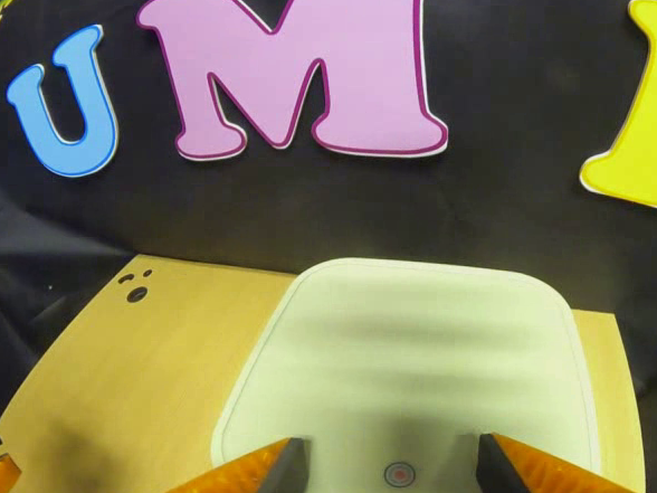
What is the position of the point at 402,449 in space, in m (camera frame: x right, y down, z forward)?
(0.032, 0.108, 0.142)

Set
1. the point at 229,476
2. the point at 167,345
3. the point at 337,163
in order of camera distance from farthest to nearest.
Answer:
the point at 167,345 → the point at 337,163 → the point at 229,476

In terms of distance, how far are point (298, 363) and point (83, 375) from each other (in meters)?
0.630

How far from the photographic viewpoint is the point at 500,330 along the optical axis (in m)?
0.197

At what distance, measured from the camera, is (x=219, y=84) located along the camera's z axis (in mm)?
367

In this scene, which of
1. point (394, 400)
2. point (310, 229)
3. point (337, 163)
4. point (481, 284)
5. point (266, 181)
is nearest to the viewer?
point (394, 400)

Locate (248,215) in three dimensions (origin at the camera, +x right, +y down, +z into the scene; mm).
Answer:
(-125, -57, 554)

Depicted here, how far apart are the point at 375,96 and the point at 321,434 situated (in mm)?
332

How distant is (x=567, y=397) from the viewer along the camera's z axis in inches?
5.76

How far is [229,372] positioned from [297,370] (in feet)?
1.269

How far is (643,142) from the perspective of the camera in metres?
0.244

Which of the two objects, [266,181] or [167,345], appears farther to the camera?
[167,345]

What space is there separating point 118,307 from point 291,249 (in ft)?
1.501

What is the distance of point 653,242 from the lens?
32.0cm

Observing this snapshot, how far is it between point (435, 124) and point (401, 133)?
3.7cm

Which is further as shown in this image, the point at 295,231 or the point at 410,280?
the point at 295,231

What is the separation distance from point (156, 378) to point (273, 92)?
523mm

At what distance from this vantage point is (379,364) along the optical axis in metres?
0.190

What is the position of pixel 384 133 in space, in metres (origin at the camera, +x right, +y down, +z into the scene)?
(0.055, -0.137, 0.363)

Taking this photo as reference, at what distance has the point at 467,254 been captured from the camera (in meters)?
0.468

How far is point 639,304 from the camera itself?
40.7 centimetres

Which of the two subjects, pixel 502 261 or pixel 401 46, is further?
pixel 502 261

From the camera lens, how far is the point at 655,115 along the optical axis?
0.710ft
